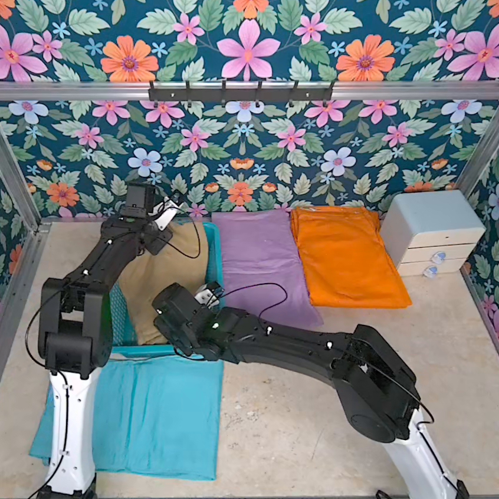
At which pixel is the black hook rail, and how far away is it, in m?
(223, 94), 0.940 m
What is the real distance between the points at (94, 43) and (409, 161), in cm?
81.0
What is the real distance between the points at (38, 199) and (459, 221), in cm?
109.2
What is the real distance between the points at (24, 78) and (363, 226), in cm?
90.5
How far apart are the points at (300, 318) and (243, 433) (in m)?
0.299
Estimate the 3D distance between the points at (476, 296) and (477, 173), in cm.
31.8
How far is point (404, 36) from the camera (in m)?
0.883
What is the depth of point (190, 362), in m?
0.944
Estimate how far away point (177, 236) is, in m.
1.071
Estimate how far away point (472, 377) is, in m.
0.934
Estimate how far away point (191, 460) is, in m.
0.803
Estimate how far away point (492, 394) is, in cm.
91.7
